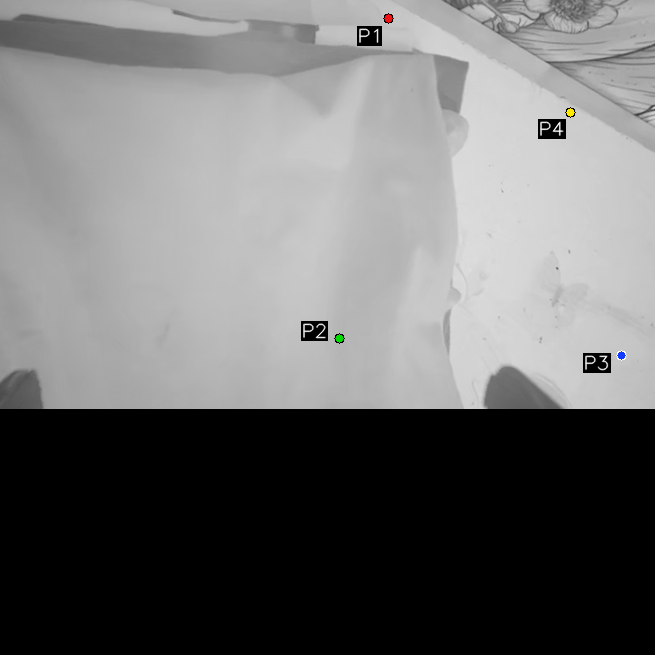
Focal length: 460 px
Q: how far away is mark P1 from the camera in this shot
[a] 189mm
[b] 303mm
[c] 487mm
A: [b]
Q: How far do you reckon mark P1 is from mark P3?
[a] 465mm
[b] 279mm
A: [b]
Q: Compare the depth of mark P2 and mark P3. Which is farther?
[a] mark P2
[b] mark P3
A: [b]
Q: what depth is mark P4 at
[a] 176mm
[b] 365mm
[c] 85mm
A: [b]
